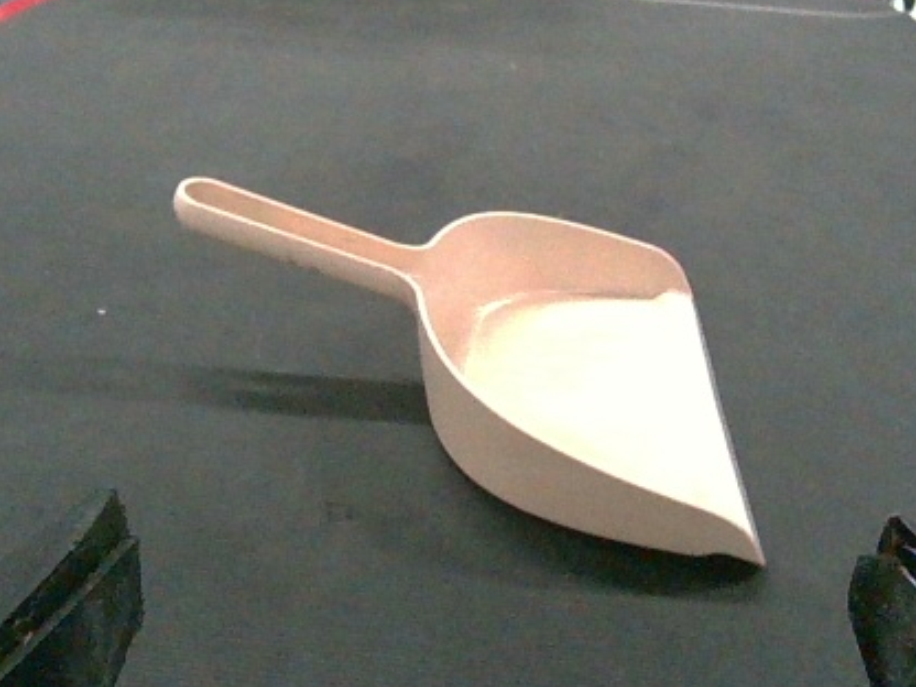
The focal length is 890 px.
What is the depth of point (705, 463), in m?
0.419
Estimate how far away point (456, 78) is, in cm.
102.0
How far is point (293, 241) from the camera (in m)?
0.414
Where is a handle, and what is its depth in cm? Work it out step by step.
Position in the image: (230, 214)
Edge pixels: (177, 195), (413, 276)
Apparent size = √((413 − 177)² + (276 − 195)²) = 250 px
Physical size ≈ 12.5 cm
Distance from the camera = focal length × physical size ÷ apparent size = 890 × 12.5 ÷ 250 = 44.5 cm
